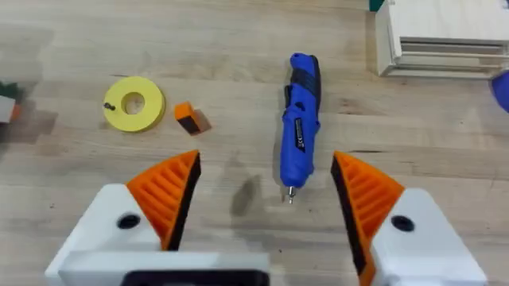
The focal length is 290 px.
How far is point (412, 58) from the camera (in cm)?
42.4
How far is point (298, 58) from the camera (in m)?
0.440
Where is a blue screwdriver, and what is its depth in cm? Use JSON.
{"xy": [303, 90], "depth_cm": 42.5}
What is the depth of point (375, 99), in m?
0.461
